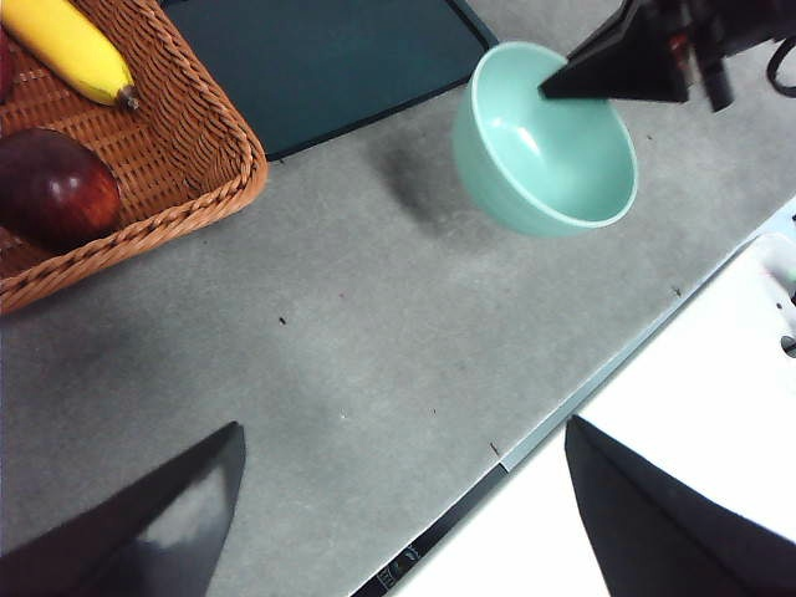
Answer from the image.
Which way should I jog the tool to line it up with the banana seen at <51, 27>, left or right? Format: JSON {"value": "left"}
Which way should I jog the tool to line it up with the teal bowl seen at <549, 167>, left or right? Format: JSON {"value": "right"}
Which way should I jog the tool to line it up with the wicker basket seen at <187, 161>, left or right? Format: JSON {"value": "left"}
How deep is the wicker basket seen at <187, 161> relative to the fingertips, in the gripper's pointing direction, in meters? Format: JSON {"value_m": 0.259}
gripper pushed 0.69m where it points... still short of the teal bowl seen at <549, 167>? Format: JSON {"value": false}
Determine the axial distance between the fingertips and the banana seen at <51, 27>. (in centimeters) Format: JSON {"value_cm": 26.3}
